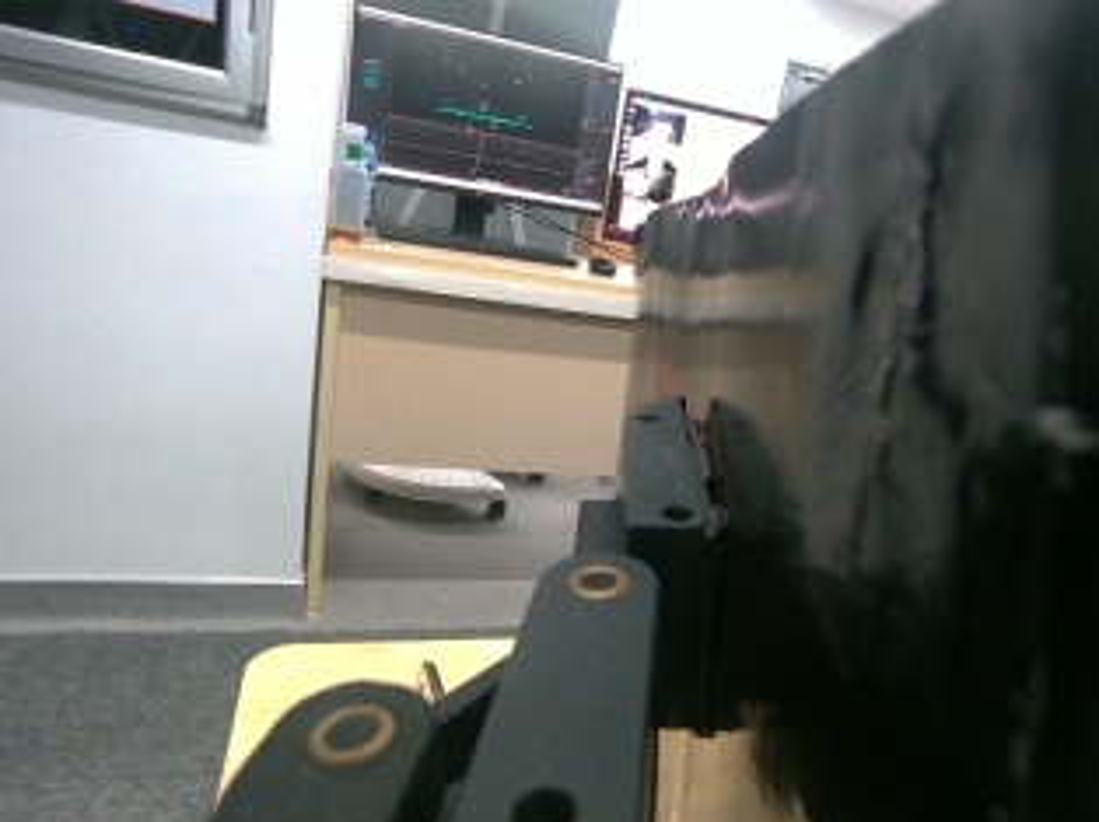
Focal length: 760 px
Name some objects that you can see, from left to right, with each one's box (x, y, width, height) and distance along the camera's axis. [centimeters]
- wooden desk: [304, 241, 333, 371]; 142.5 cm
- plastic bottle: [329, 126, 42, 108]; 136.6 cm
- black computer monitor: [346, 7, 277, 231]; 168.0 cm
- black computer monitor: [602, 91, 164, 150]; 182.1 cm

